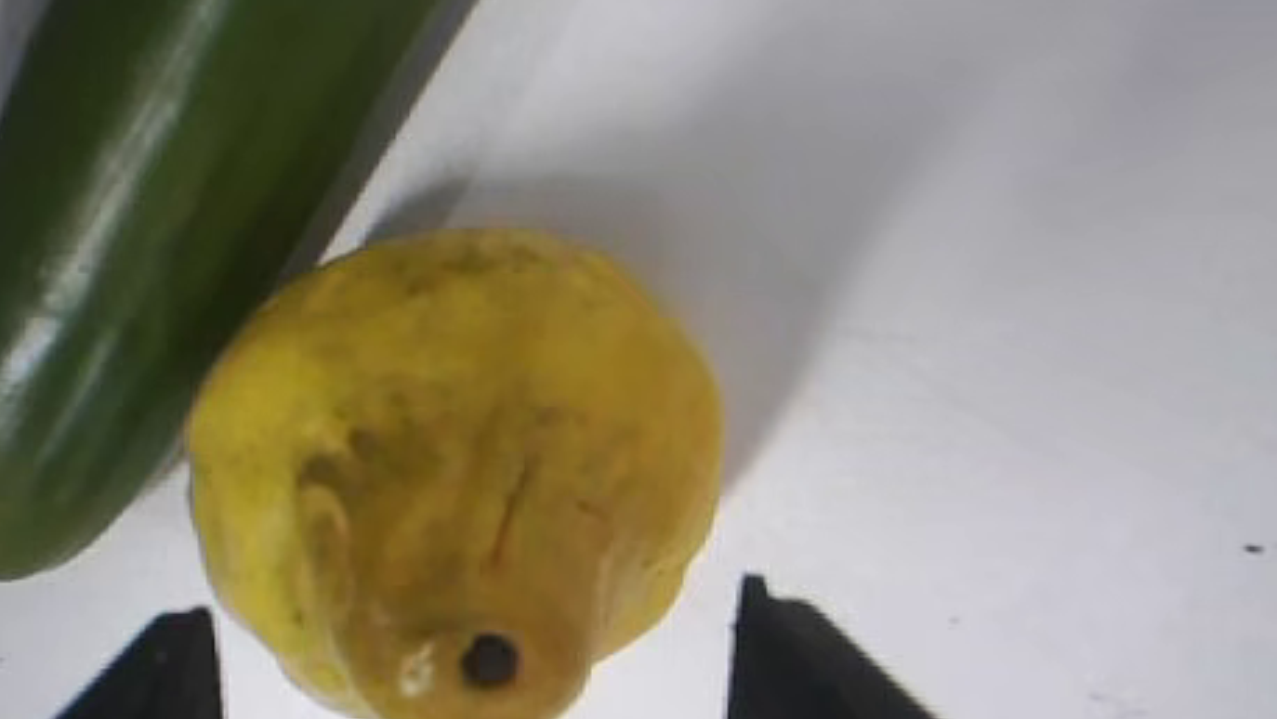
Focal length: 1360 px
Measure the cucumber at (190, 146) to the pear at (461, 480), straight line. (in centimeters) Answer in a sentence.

The distance of the cucumber at (190, 146) from the pear at (461, 480) is about 6.8 cm.

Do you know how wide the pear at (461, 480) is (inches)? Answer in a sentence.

To grasp the pear at (461, 480), the gripper must open about 2.6 in.

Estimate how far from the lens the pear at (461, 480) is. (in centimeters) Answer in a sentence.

The camera is separated from the pear at (461, 480) by 14.8 cm.

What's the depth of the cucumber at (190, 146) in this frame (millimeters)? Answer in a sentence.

Looking through the camera, the cucumber at (190, 146) is about 185 mm away.

